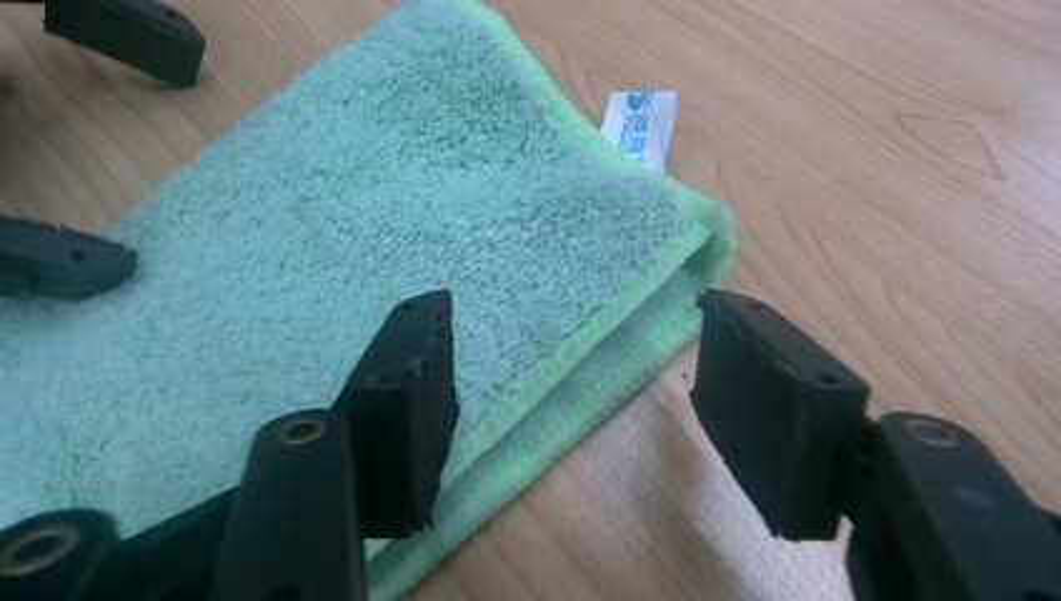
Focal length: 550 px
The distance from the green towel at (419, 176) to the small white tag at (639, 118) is 6.3 cm.
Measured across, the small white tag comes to 2.0 cm.
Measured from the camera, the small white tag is 15.1 cm away.
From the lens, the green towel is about 14.1 cm away.
